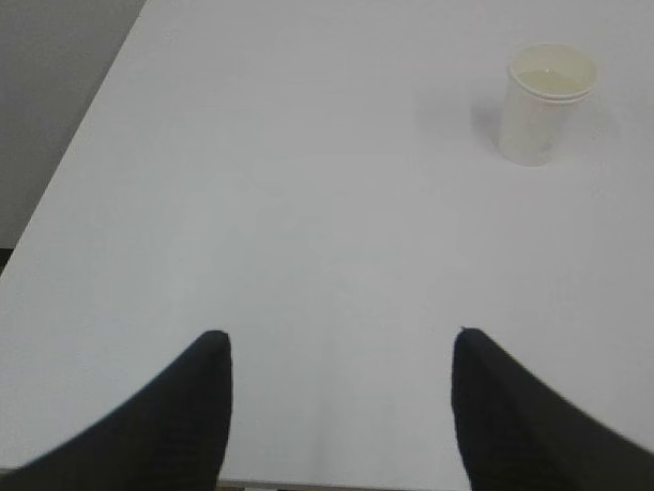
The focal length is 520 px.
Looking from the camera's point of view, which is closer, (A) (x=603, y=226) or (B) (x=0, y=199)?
(A) (x=603, y=226)

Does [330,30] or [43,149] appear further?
[43,149]

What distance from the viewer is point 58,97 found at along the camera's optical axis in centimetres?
85.2

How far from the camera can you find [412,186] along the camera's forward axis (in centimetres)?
47.7

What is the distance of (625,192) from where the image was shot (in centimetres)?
45.9

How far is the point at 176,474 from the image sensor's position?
0.276 feet

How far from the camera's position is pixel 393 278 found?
0.42m

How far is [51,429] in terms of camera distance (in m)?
0.36

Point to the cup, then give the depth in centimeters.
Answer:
(546,104), 41.9 centimeters

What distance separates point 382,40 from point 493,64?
0.428ft

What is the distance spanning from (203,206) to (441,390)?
255 millimetres

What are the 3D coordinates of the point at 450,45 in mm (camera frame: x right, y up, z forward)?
(141, 229, 597)

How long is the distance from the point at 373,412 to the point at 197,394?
0.925 ft

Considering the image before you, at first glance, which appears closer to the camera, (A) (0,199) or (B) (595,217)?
(B) (595,217)

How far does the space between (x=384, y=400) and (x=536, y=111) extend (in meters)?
0.26

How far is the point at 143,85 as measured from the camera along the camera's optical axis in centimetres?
57.8

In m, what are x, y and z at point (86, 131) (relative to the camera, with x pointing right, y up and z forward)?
(-0.244, 0.116, 0.538)

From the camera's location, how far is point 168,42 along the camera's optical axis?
0.62 metres
